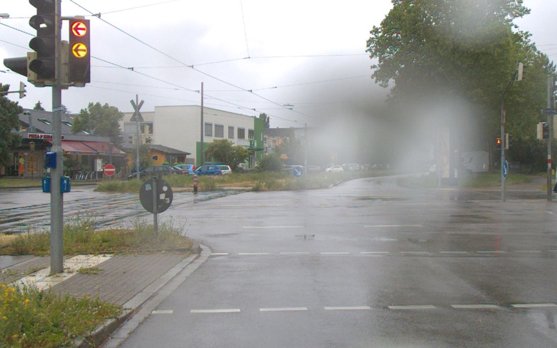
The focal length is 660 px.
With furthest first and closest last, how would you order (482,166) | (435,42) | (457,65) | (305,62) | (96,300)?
(482,166), (457,65), (435,42), (305,62), (96,300)

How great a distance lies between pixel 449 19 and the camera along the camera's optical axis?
162 feet

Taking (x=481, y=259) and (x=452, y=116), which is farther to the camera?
(x=452, y=116)

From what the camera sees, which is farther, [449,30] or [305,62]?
[449,30]

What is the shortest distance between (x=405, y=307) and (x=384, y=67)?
48.6 meters

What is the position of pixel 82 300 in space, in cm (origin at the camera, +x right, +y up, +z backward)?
(-188, -116, -638)

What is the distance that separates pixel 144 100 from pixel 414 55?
70.0 feet

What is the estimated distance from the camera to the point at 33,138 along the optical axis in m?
58.2

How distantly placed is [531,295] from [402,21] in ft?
146

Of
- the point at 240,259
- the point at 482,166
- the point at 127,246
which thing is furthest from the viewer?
the point at 482,166

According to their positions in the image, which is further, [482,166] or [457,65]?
[482,166]

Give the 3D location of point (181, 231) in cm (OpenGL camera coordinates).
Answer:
(-180, -102, -1236)

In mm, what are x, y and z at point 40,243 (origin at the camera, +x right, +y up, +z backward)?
(-3964, -1109, -11116)

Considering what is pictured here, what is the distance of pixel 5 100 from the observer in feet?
164

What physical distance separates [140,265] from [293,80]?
27.0 m

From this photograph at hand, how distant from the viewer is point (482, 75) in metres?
51.5

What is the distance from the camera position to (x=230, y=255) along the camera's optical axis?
1069cm

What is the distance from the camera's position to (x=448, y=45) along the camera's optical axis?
48.6 m

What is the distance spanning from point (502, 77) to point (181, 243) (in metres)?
45.3

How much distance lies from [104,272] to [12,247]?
12.0 feet

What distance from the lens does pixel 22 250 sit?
10821 mm

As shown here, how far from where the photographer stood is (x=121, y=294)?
7.47 meters

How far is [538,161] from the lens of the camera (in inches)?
3108
